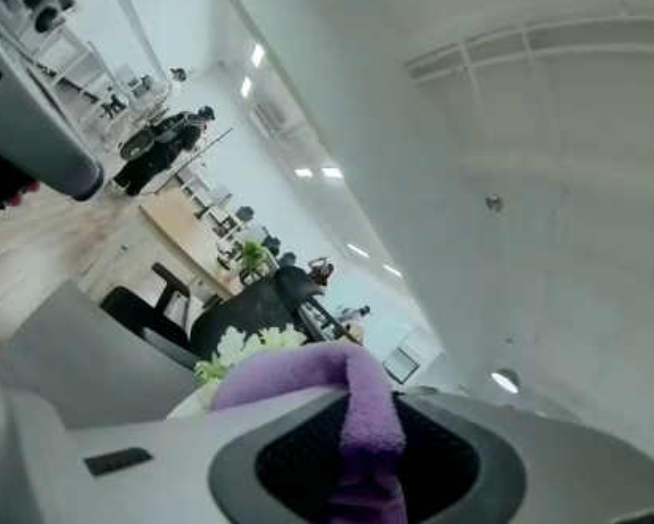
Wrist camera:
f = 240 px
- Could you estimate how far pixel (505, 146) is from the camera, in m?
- 1.983 metres
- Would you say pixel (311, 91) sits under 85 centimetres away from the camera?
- no
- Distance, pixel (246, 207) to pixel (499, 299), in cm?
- 641.2 centimetres
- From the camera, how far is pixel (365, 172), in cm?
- 253.2 centimetres
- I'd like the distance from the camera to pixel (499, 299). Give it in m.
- 3.629 metres
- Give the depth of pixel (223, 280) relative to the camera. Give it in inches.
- 56.6 inches
